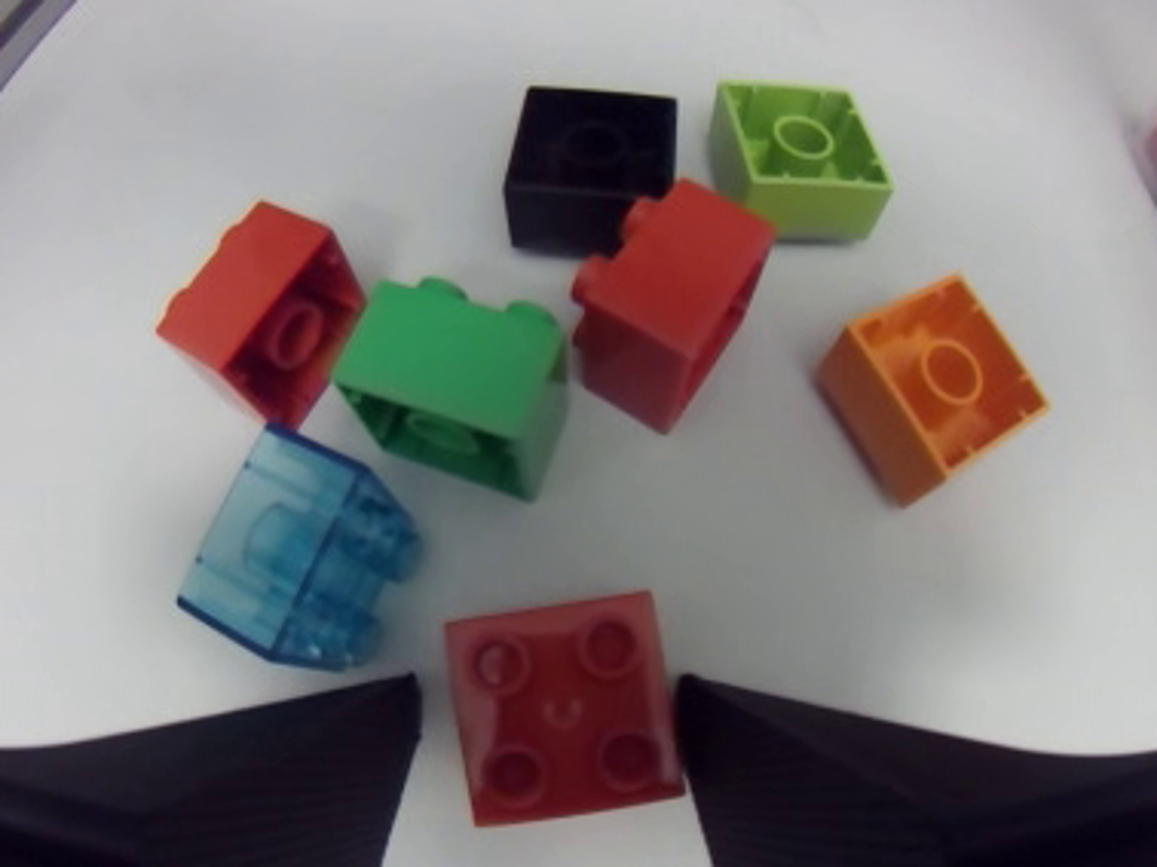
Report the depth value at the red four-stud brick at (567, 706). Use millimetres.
99 mm
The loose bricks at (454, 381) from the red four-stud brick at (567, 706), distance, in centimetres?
5.0 cm
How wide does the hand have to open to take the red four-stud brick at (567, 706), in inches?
1.2 in
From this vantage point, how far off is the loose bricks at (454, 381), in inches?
3.9 in
